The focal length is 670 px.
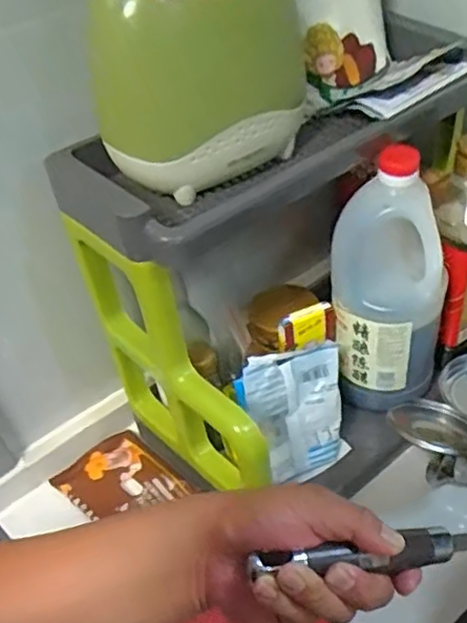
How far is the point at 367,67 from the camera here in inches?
26.98

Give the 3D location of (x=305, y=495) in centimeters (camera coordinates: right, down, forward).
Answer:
(3.9, 10.1, 35.5)

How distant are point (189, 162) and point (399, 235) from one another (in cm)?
21.6

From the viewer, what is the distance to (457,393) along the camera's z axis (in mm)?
677

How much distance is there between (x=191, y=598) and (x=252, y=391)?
1.041 feet

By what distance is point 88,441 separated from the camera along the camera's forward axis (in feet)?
2.51

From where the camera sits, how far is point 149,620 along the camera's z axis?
35.1cm

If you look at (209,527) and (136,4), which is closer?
(209,527)

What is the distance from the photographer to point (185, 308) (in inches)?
28.33

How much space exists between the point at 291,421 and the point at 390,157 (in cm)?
27.1

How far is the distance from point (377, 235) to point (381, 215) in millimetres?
21

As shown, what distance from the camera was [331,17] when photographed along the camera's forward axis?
2.129 feet

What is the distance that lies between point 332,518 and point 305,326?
370 mm

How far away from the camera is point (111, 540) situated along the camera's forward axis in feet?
1.19

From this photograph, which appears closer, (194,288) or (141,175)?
(141,175)

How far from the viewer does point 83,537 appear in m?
0.37

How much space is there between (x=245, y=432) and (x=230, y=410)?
0.02 m

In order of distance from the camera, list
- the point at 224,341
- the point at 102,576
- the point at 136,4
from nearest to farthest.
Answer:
the point at 102,576
the point at 136,4
the point at 224,341

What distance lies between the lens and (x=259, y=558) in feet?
1.11

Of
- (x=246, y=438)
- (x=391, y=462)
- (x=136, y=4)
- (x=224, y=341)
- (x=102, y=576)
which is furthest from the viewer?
(x=224, y=341)

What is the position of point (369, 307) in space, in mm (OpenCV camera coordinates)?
(135, -3, 666)

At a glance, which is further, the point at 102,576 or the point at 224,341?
the point at 224,341

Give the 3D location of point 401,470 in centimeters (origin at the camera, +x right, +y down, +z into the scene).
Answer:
(18.4, 17.3, 70.3)
